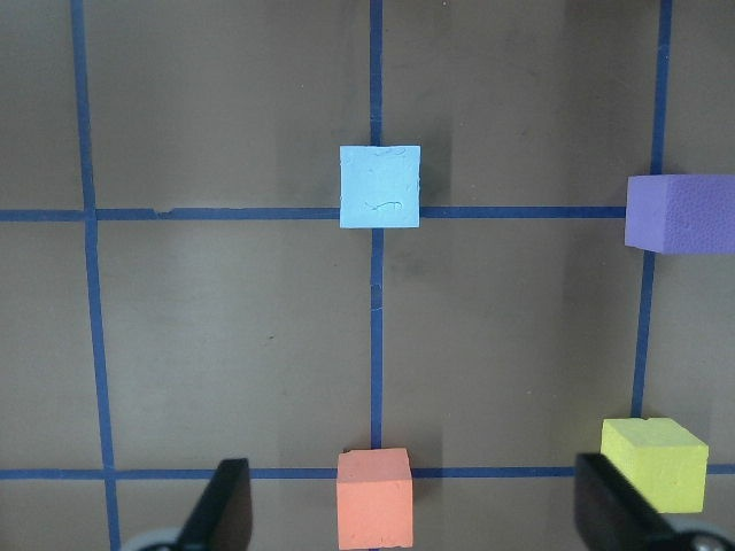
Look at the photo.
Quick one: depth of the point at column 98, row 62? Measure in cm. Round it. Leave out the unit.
43
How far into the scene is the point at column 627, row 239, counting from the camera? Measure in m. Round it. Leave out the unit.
0.45
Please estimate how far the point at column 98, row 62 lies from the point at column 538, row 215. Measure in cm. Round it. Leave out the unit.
38
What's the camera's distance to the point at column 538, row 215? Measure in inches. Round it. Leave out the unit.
18
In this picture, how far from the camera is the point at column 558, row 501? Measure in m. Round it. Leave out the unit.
0.49
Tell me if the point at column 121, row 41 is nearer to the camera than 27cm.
No.
